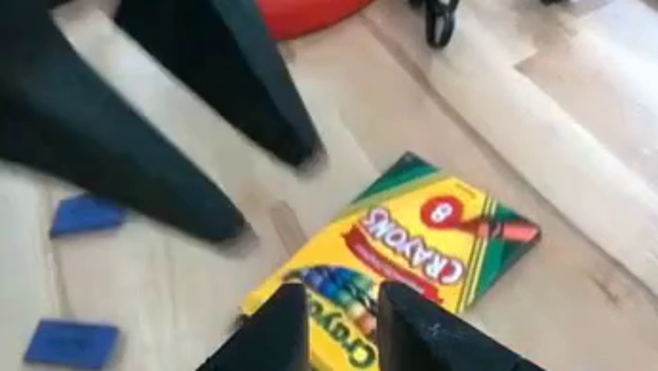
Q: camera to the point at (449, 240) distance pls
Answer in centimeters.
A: 25cm
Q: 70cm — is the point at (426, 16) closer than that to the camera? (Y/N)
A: Y
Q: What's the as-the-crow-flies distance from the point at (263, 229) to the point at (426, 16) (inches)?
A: 6in
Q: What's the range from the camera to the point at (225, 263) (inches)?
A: 11in
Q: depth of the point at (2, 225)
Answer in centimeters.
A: 34cm
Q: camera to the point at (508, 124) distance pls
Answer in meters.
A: 0.30m
